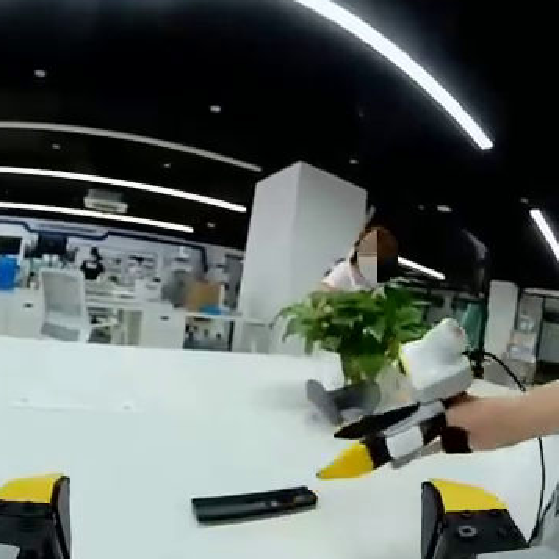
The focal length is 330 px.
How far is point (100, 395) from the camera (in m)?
0.615
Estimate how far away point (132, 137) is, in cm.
293.1
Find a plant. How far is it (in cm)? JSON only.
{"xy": [364, 324], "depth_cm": 69.7}
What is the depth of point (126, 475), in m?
0.364
